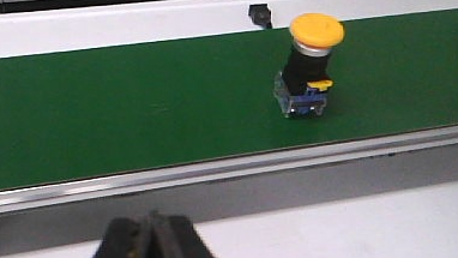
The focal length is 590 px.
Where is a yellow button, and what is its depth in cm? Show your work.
Position in the image: (319, 30)
Edges: (290, 30), (343, 30)
Size in pixels = 343 − 290 = 53 px
Real size ≈ 3.6 cm
Depth = focal length × real size / size in pixels = 590 × 3.6 / 53 = 40.1 cm
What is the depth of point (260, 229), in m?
0.463
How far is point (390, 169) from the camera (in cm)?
51.4
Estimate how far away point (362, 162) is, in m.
0.519
